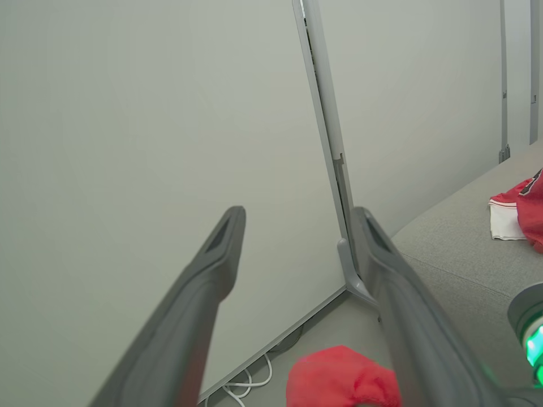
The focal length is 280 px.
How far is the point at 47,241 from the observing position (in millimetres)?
526

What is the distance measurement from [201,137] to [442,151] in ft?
3.154

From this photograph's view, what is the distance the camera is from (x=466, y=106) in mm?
1082

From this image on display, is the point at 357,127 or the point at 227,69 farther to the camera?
the point at 357,127

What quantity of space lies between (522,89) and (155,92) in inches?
64.10

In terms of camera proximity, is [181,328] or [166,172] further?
[166,172]

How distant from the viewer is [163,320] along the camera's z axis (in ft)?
0.227

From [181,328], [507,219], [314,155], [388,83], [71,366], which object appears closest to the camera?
[181,328]

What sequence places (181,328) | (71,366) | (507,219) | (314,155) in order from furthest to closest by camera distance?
1. (314,155)
2. (71,366)
3. (507,219)
4. (181,328)

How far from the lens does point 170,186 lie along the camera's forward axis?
0.604 metres

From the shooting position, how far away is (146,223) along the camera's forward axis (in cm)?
59.6

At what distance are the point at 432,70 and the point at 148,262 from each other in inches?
43.09

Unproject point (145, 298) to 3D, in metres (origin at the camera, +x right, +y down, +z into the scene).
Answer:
(-0.264, 0.200, 0.623)

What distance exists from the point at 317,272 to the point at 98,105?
26.44 inches

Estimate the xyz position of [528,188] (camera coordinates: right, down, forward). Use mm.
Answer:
(454, -26, 428)

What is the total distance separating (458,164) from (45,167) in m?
1.366

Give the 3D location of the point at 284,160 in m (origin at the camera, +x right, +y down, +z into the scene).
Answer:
(0.034, -0.112, 0.718)

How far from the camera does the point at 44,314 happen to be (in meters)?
0.545

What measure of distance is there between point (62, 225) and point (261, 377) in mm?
614

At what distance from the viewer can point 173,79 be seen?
1.859ft

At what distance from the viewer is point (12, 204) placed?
0.494 m

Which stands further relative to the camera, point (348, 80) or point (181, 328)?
point (348, 80)

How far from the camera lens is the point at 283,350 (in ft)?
2.762
